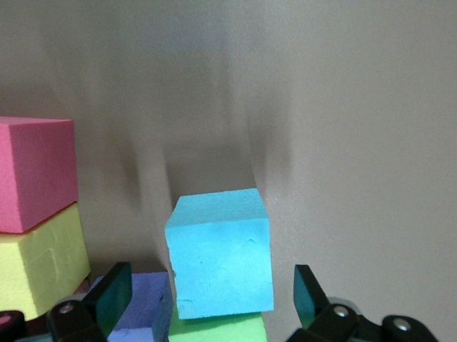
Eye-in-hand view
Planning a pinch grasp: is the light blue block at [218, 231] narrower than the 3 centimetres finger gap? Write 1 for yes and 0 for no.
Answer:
0
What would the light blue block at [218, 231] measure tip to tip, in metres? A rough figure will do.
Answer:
Roughly 0.08 metres at its longest.
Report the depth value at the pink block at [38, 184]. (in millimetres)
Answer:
The camera is 162 millimetres from the pink block at [38, 184].
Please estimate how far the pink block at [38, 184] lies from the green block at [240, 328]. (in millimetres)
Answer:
It's about 146 millimetres.
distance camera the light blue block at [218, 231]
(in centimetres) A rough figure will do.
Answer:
It's 15 centimetres away.
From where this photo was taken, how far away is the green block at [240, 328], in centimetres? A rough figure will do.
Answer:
16 centimetres from the camera.
